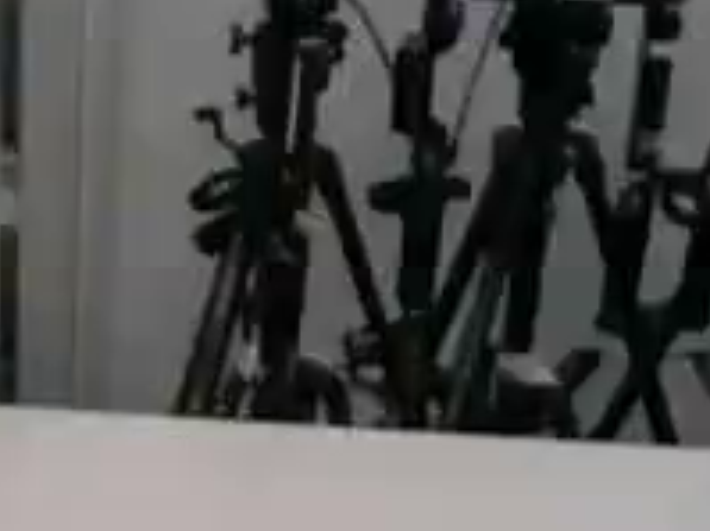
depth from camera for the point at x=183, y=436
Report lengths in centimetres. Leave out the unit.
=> 62
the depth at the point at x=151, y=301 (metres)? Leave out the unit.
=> 1.60
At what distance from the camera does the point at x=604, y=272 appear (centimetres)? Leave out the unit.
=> 138
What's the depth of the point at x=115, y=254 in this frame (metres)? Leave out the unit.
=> 1.58
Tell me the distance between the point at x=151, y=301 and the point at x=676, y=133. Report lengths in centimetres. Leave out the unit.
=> 69
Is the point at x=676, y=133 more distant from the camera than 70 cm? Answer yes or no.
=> Yes
